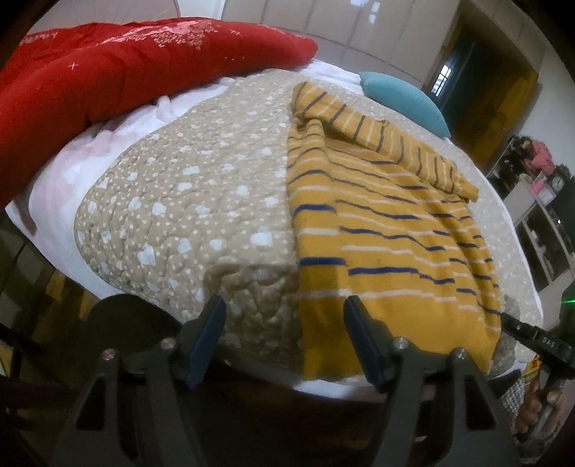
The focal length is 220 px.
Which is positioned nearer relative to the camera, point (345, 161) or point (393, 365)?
point (393, 365)

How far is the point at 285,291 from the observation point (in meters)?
0.16

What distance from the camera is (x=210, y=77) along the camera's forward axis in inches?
14.58

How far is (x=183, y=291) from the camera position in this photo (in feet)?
0.48

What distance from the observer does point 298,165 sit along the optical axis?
0.21 metres

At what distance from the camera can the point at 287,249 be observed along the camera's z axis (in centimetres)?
17.0

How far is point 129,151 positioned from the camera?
0.19m

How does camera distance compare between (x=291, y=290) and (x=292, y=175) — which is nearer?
(x=291, y=290)

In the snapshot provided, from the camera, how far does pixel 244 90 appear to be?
0.37 metres

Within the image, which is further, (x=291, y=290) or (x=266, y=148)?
(x=266, y=148)

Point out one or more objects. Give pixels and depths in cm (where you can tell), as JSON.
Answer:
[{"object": "teal cushion", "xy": [406, 101], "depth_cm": 65.4}, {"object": "red patterned quilt", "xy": [108, 72]}]

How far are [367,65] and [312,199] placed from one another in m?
2.27

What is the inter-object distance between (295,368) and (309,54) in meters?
1.21

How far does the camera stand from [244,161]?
0.748 ft

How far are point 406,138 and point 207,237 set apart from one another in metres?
0.41

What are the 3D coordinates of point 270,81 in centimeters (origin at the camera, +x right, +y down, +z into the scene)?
(-3.7, -40.3, 45.4)

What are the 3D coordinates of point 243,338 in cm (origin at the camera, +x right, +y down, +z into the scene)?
(-3.2, 7.5, 15.5)

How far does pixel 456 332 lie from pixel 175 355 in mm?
240
